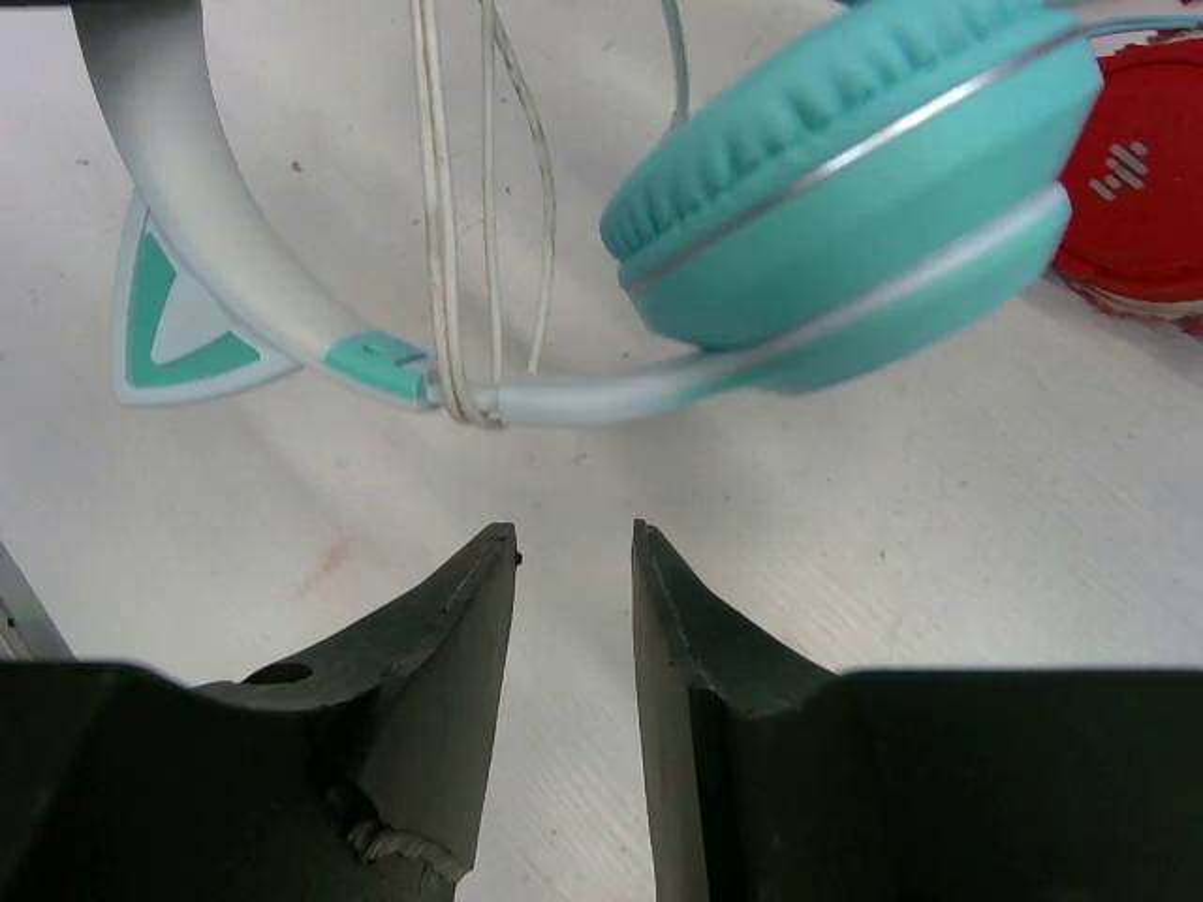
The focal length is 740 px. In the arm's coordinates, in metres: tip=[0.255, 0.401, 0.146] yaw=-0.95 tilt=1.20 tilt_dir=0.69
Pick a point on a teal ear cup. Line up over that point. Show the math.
Teal ear cup: at (846, 188)
Where the gripper would land: (642, 611)
Error right in the image: about 0.051 m
Error up in the image: about 0.042 m
Image right, in the arm's axes = (cos(yaw), sin(yaw)) = (cos(-0.95), sin(-0.95)) = (0.582, -0.813)
Image up, in the arm's axes = (-sin(yaw), cos(yaw)) = (0.813, 0.582)
Move = error right * image right + error up * image up = 0.051 * (0.582, -0.813) + 0.042 * (0.813, 0.582) = (0.064, -0.017) m
Target = tip + move = (0.255, 0.401) + (0.064, -0.017) = (0.319, 0.384) m
Distance to move = sqrt(0.064^2 + (-0.017)^2) = 0.066 m
Lined up before the move (within 0.02 m)? 0.066 >= 0.02, so no
